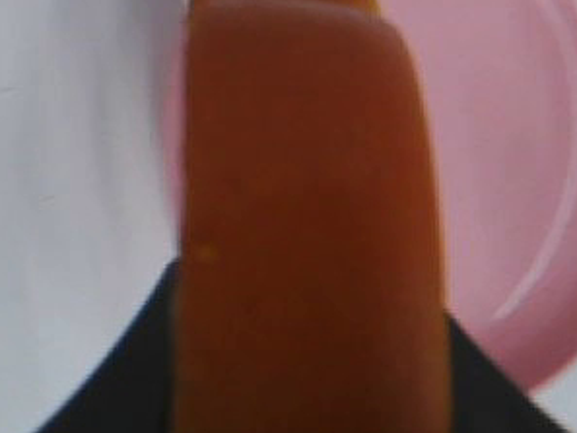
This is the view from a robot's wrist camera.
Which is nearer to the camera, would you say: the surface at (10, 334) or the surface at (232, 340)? The surface at (232, 340), I think.
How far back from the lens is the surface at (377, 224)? It's 7.0 centimeters away.
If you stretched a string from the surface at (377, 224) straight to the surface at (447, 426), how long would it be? It's about 2.1 centimeters.
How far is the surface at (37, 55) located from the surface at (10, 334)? About 9.4 centimeters apart.
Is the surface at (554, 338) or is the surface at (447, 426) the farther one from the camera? The surface at (554, 338), by depth.
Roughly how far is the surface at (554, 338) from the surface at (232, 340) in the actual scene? Around 33.5 centimeters, point to point.
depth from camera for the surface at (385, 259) It's 7.0 centimeters away.
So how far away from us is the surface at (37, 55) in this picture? The depth is 32.1 centimeters.
